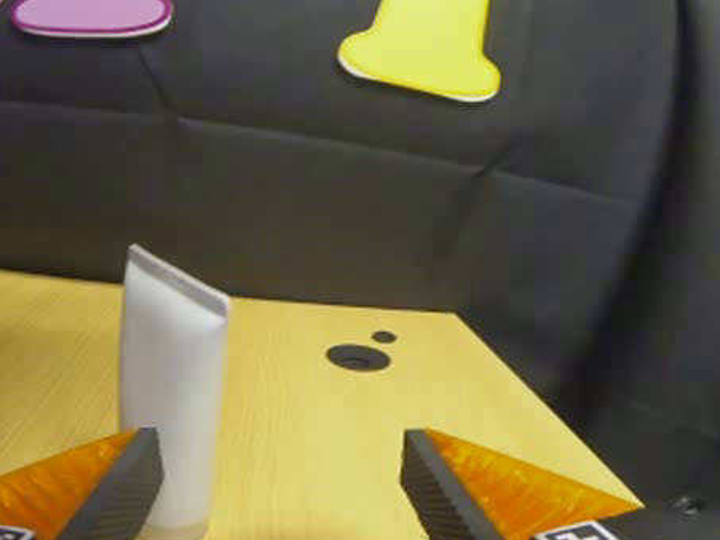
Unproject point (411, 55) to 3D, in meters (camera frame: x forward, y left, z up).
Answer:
(0.480, -0.060, 0.249)

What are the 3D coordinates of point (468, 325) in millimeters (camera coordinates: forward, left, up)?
(655, -144, -82)

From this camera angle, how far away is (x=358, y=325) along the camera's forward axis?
1.787 ft

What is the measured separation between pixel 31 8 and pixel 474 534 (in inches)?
21.55

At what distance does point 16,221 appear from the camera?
0.450m

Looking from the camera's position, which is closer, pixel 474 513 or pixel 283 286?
pixel 474 513

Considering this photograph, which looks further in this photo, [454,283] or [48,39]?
[454,283]

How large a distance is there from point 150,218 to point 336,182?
0.651 ft

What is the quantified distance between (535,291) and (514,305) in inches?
1.43

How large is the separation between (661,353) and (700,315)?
82 mm

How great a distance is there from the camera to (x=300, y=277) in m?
0.570

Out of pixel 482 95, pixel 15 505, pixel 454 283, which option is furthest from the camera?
pixel 454 283

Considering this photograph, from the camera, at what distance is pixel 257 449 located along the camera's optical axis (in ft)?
0.973

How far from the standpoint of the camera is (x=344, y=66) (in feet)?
1.532

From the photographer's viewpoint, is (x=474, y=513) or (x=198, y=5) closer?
(x=474, y=513)

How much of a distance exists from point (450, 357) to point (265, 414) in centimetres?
22.4

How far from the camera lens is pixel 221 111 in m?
0.454

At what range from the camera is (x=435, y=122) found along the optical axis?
0.517m

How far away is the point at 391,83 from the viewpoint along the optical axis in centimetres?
48.7

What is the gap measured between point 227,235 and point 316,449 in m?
0.298

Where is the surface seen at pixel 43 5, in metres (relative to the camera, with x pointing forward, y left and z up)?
(0.353, 0.293, 0.291)

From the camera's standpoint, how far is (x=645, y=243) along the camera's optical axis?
647 millimetres

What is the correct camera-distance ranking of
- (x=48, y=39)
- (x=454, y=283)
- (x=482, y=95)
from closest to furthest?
(x=48, y=39), (x=482, y=95), (x=454, y=283)
